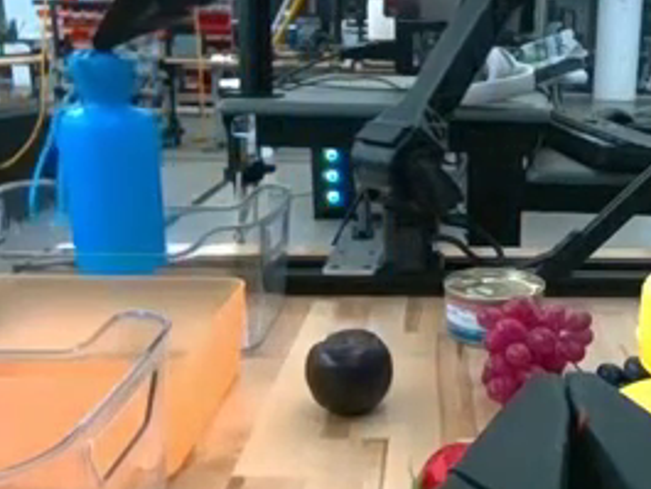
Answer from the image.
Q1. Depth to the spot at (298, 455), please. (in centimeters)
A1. It's roughly 49.7 cm from the lens.

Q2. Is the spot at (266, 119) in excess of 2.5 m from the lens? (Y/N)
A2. N.

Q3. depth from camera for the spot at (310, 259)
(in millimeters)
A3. Somewhere near 842 mm.

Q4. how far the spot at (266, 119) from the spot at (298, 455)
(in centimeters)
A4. roughly 73.6 cm

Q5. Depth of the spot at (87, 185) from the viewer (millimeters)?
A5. Maybe 710 mm.

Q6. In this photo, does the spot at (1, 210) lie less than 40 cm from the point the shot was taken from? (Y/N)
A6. N.

